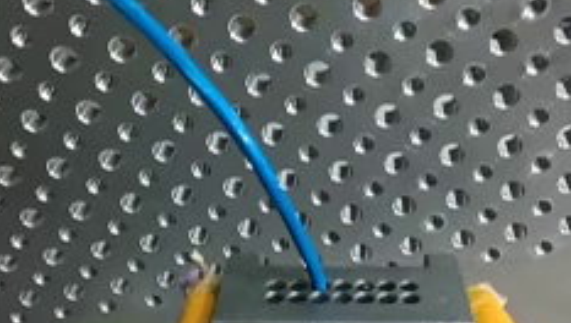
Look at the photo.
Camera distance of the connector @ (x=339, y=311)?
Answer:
12.3cm
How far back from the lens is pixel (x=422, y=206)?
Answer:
27.1cm
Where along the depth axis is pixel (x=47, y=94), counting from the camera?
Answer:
25.9cm
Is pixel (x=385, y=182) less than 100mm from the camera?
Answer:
no
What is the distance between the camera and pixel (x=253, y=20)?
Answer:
23.7cm
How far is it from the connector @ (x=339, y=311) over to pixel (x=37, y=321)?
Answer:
23.4cm
